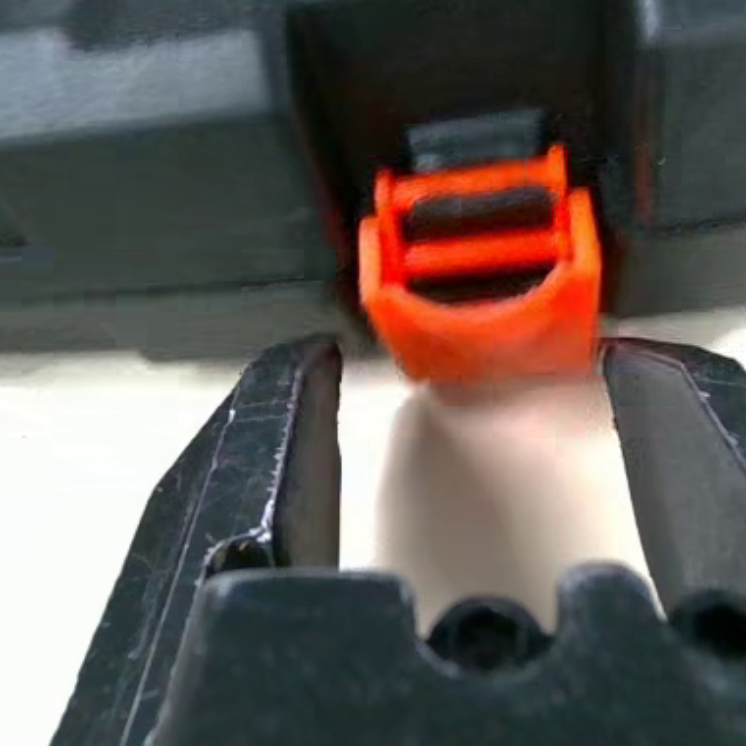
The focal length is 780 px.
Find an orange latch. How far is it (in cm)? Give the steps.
Position in the image: (479, 256)
Edge pixels: (361, 278), (599, 255)
Span in pixels = sqrt((599 - 361)**2 + (278 - 255)**2) = 239 px
True span ~ 2.8 cm
Distance = focal length * true span / span in pixels = 780 * 2.8 / 239 = 9.1 cm
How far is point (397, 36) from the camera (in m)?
0.083
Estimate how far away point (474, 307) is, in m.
0.103
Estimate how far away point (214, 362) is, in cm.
12.5
